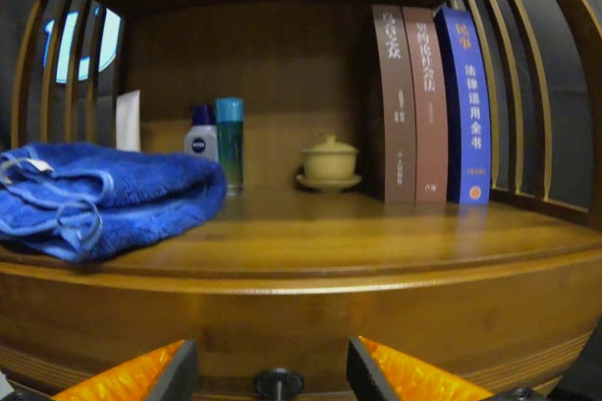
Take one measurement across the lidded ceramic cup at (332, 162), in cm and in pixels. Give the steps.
Physical size ~ 7.0 cm
Opposite edges: (301, 165), (355, 161)
Apparent size = sqrt((355 - 301)**2 + (165 - 161)**2) = 54 px
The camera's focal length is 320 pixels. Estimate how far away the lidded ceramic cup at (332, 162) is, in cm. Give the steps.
Depth = focal length * physical size / apparent size = 320 * 7.0 / 54 = 41.5 cm
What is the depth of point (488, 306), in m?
0.144
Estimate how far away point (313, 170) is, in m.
0.401
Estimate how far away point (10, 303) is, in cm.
14.9
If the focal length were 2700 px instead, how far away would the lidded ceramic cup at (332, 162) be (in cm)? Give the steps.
Depth = focal length * physical size / apparent size = 2700 * 7.0 / 54 = 350.0 cm
